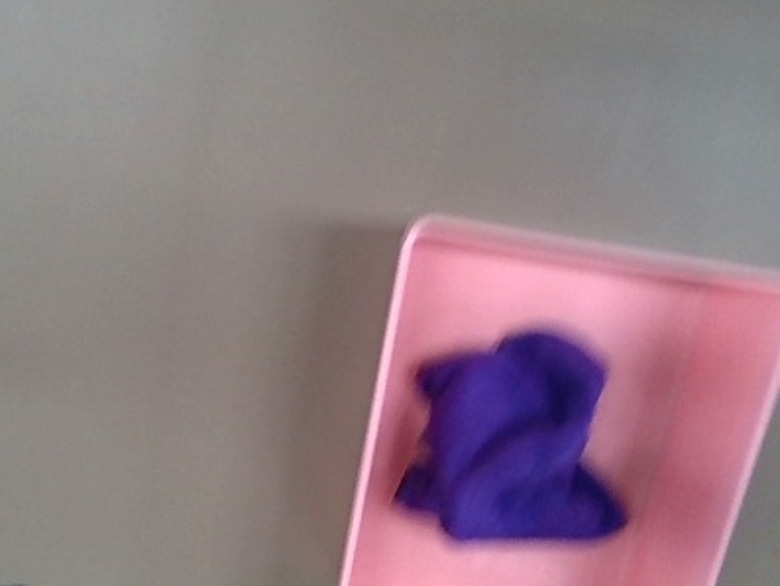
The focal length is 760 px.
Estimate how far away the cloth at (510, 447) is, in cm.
54.4
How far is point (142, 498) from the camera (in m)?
0.592
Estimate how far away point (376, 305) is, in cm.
55.3
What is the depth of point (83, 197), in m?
0.535
